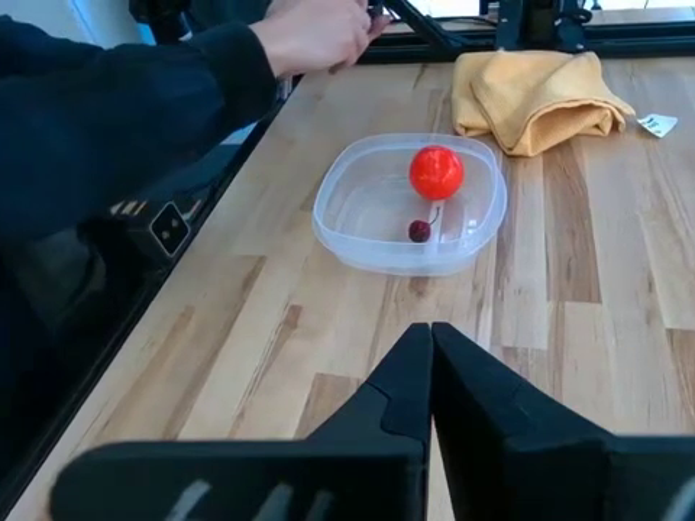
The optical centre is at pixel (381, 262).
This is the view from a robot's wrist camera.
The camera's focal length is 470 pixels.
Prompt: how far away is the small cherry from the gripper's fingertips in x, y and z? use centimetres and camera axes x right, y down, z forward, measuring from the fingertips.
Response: 2.0, -4.9, 34.2

